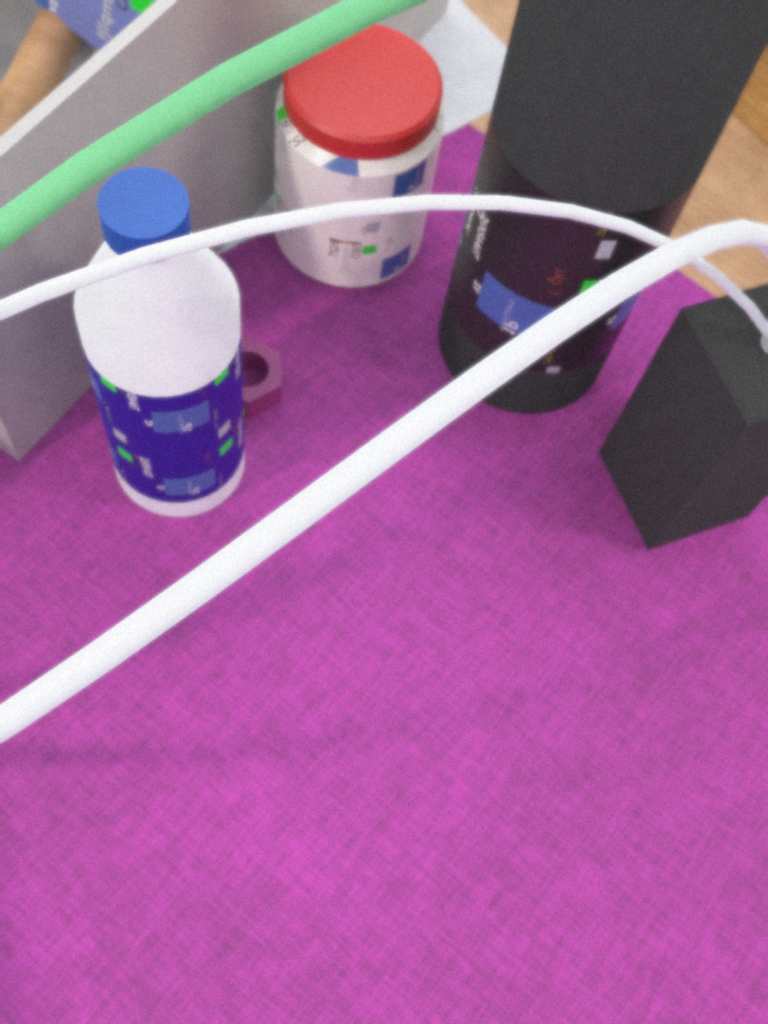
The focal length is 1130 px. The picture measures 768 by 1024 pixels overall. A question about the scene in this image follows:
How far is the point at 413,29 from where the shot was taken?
0.652m

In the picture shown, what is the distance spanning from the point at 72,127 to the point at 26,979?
327mm

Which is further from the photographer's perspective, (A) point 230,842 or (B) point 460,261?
(B) point 460,261

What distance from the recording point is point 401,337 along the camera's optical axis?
582mm

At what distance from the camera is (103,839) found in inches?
18.29

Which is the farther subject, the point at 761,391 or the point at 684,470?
the point at 684,470

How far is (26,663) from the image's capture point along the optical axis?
492 mm

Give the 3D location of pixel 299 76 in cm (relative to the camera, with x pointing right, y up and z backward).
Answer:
(-3.8, 19.5, -50.3)

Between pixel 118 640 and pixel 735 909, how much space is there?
349mm

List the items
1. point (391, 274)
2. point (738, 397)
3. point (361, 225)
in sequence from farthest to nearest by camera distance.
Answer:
point (391, 274)
point (361, 225)
point (738, 397)

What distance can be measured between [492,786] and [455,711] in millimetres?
36

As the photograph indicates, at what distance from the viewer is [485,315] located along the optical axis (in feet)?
1.690

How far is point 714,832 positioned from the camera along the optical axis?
490 millimetres

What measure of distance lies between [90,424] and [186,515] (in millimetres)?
68

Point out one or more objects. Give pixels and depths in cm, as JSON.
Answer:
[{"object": "bottle", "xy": [164, 352], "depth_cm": 40.8}]

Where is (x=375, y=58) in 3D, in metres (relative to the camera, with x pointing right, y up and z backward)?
(-0.004, 0.206, -0.512)

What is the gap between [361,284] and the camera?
58.3 centimetres

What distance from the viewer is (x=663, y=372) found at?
47.9 centimetres
